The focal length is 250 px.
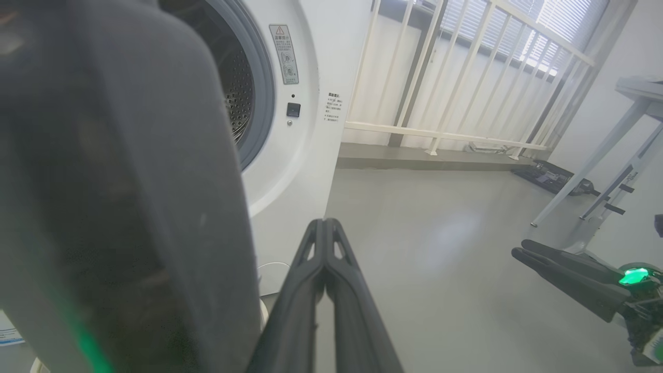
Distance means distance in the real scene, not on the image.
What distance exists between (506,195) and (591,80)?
4.566 feet

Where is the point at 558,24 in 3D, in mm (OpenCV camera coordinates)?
(1504, -1026, 1623)

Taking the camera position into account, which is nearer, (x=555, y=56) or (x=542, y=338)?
(x=542, y=338)

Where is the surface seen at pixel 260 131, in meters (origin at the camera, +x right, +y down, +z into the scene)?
(-0.115, -0.078, 0.424)

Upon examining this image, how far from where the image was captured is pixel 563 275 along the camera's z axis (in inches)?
9.78

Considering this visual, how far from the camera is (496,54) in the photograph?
1.51 m

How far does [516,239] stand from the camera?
1.07m

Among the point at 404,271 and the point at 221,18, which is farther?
the point at 404,271

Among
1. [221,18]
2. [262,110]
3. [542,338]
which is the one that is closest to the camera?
[221,18]

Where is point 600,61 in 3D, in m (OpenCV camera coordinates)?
(2.046, -0.901, 1.847)

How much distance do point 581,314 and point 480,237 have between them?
376 mm

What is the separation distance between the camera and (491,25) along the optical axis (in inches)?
54.97

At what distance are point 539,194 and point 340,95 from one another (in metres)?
1.80

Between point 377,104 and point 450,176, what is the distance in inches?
25.01

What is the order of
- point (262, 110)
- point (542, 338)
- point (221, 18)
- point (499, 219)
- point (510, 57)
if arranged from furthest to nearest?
1. point (510, 57)
2. point (499, 219)
3. point (542, 338)
4. point (262, 110)
5. point (221, 18)

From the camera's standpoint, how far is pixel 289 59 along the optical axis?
384 mm

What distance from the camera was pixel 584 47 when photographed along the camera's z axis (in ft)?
5.93

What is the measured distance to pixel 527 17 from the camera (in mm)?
1444

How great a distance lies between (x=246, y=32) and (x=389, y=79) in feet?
4.02

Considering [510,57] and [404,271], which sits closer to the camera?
[404,271]

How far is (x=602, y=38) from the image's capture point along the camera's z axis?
1.77 metres

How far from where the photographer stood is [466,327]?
0.65 metres

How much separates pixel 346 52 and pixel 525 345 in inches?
31.65
